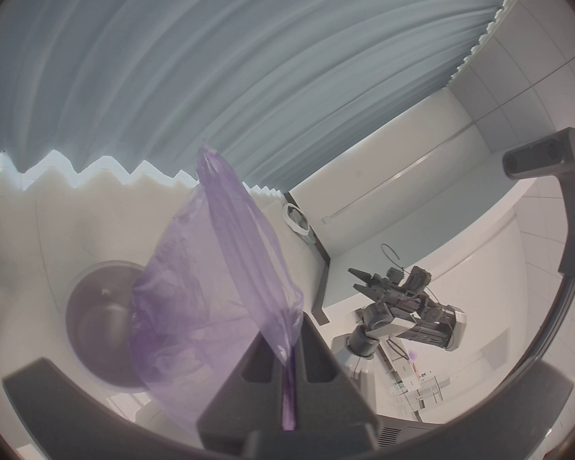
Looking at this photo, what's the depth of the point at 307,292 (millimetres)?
1425 mm from the camera.
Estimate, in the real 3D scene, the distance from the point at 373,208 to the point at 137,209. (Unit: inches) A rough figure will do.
roughly 89 in
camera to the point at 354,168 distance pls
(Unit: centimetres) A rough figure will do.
Around 205 cm.
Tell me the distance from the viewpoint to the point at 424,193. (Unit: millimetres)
1870 mm from the camera.
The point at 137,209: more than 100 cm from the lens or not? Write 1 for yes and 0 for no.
0
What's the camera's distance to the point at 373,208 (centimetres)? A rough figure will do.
Roughly 208 cm.
